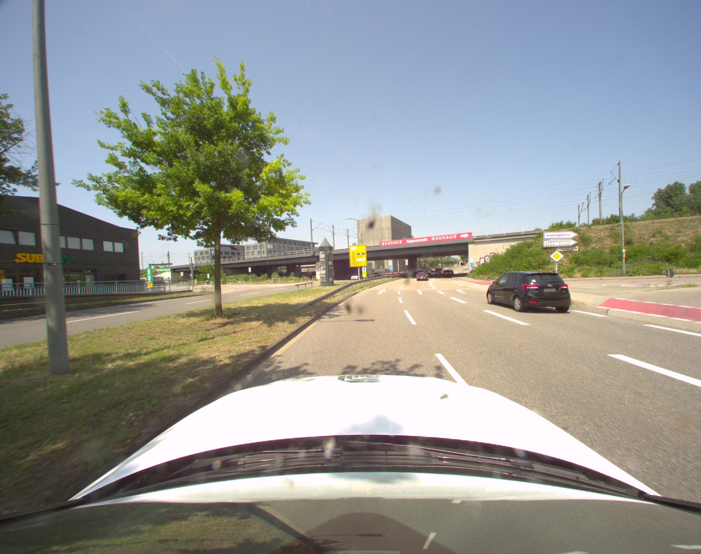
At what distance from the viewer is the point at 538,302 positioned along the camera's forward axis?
905 cm

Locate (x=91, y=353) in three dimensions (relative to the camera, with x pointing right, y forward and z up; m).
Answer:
(-5.04, 5.01, -1.47)

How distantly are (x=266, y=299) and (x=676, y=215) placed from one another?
194ft

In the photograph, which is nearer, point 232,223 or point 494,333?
point 494,333

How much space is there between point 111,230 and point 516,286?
36.0 meters

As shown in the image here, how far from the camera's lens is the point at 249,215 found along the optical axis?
6.72 m

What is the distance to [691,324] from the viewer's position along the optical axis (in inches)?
294

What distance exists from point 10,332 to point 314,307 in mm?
8835

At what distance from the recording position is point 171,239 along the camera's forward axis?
26.7 ft

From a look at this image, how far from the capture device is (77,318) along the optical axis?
33.0 feet

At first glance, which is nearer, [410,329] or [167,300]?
[410,329]

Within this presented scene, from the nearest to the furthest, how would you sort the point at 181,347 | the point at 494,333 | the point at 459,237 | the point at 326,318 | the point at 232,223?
the point at 181,347 → the point at 494,333 → the point at 232,223 → the point at 326,318 → the point at 459,237

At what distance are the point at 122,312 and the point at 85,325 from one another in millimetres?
3582

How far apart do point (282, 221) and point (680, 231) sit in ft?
151

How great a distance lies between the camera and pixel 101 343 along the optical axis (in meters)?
5.71

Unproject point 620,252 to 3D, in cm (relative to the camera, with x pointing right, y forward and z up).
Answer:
(2991, 2957, 253)

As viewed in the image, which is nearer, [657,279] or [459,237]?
[657,279]

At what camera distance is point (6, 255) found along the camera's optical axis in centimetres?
1892

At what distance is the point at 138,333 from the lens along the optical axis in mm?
6742

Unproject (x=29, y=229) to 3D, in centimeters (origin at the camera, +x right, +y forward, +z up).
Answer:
(-2522, 2032, 348)

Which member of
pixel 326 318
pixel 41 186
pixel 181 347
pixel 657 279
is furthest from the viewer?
pixel 657 279

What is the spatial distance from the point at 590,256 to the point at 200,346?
130ft

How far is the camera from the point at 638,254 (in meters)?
28.6
